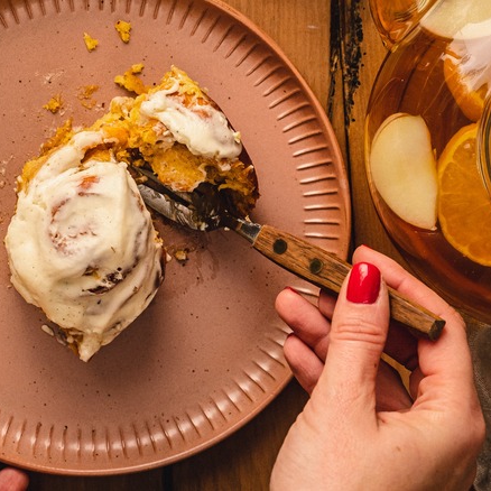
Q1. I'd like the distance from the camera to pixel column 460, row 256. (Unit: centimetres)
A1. 44.0

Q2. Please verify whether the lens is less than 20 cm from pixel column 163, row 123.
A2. no

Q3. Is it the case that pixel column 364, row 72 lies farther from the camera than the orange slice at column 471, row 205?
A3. yes

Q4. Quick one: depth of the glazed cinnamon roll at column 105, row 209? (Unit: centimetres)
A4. 47.3

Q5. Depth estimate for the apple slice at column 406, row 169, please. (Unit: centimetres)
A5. 44.4

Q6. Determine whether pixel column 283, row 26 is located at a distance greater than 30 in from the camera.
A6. no

